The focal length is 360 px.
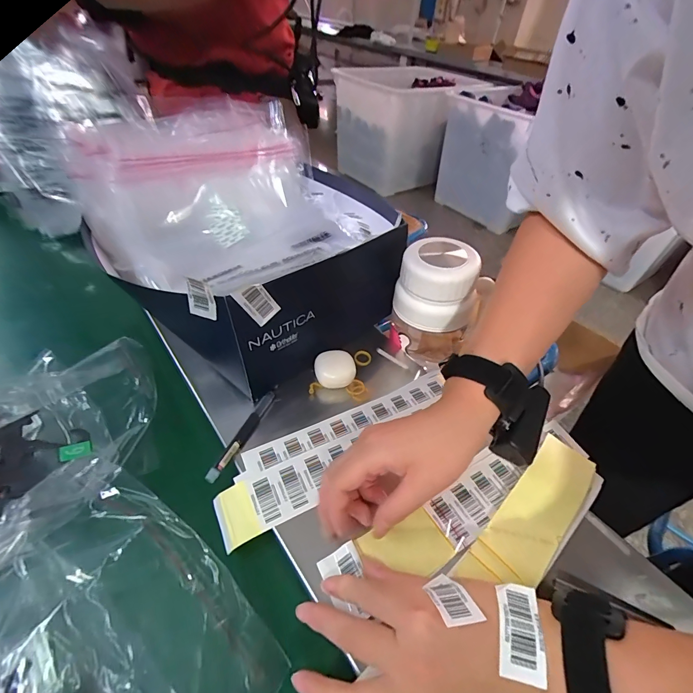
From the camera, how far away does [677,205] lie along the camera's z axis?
22.7cm

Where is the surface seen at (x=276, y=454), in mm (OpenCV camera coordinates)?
(-68, 105, 352)

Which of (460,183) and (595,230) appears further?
(460,183)

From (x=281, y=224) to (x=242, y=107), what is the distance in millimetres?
159

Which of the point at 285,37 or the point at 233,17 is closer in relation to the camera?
the point at 233,17

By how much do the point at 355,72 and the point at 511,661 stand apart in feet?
7.520

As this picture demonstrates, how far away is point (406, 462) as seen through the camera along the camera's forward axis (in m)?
0.272

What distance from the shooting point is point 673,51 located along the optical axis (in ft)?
0.594

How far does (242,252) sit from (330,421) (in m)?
0.263

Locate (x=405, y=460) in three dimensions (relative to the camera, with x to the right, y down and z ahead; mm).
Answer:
(44, 86, 272)

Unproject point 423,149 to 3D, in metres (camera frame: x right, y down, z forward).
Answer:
(0.457, -1.167, 2.141)

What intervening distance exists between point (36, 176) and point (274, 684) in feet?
2.382

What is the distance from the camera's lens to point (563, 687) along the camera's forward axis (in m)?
0.200

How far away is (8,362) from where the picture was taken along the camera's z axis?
442 millimetres

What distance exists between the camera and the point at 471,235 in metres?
2.131

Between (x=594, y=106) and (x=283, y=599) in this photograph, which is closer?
(x=594, y=106)

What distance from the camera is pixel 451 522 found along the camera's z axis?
31.5cm

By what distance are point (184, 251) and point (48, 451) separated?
25.8 centimetres

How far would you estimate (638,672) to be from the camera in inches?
7.17

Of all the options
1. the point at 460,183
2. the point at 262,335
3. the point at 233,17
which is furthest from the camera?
the point at 460,183

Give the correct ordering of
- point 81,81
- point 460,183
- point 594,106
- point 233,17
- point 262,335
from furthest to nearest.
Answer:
point 460,183, point 81,81, point 233,17, point 262,335, point 594,106

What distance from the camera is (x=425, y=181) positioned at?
2382mm

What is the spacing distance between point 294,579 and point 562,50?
1.427 ft
